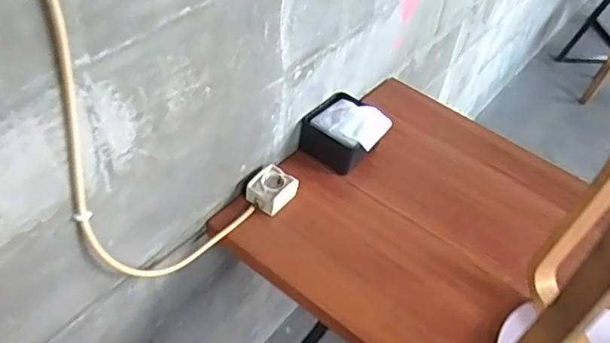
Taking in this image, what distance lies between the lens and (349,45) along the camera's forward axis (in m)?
1.072

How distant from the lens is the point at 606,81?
8.579 ft

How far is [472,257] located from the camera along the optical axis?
38.90 inches

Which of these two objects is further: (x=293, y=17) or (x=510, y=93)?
(x=510, y=93)

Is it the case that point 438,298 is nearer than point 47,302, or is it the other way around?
point 47,302

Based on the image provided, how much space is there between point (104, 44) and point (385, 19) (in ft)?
2.284

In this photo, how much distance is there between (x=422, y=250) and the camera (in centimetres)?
96.6

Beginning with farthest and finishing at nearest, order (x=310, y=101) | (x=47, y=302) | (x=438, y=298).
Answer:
(x=310, y=101) → (x=438, y=298) → (x=47, y=302)

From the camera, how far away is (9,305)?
65.7 cm

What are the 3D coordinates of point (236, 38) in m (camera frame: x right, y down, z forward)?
(-0.095, -0.183, 0.772)

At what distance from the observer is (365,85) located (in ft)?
4.040

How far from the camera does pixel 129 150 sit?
2.287 feet

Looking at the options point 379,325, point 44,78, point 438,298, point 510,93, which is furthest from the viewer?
point 510,93

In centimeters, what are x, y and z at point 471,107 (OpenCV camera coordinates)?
(68.2, -26.3, 229.5)

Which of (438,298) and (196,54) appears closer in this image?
(196,54)

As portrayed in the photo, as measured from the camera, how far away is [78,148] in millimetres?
624

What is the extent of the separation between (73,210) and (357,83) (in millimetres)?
696

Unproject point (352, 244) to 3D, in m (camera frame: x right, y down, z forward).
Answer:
(0.081, 0.125, 0.967)

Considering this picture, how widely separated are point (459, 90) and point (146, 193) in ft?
4.797

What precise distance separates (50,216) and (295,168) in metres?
0.495

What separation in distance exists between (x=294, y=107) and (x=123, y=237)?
387 millimetres

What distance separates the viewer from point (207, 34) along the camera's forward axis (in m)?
0.715

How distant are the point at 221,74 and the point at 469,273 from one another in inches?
20.38
